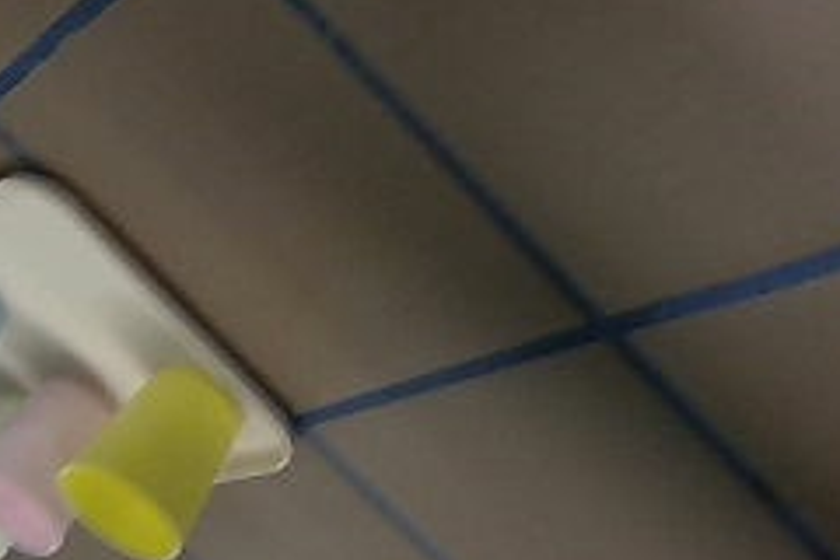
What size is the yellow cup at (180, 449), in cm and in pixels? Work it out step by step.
Real size: about 10.7 cm
Edges: (97, 533), (233, 397)
Size in pixels = sqrt((233 - 97)^2 + (533 - 397)^2) = 192 px
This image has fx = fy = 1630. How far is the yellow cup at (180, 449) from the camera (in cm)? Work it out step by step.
Distance from the camera = focal length * real size / size in pixels = 1630 * 10.7 / 192 = 90.8 cm
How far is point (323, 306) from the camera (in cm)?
77.6
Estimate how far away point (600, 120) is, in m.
0.59
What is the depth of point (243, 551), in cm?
104.0
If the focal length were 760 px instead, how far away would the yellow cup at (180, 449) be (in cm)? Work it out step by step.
Distance from the camera = focal length * real size / size in pixels = 760 * 10.7 / 192 = 42.4 cm
